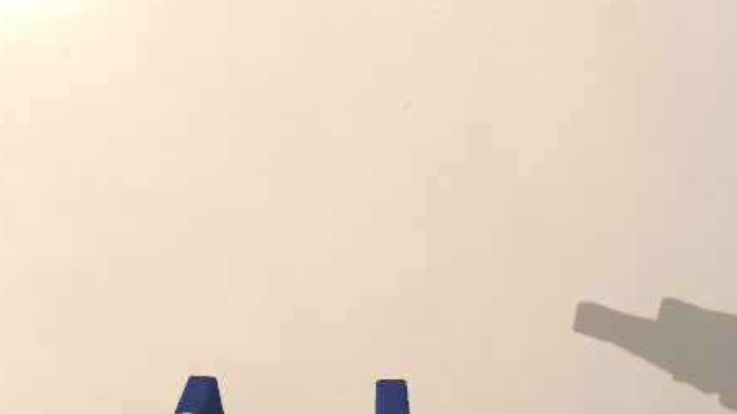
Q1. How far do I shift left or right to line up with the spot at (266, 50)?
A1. 23 millimeters to the left.

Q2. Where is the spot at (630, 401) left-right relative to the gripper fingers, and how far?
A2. Something like 171 millimeters to the right.

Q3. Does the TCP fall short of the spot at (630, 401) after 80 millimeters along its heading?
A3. Yes

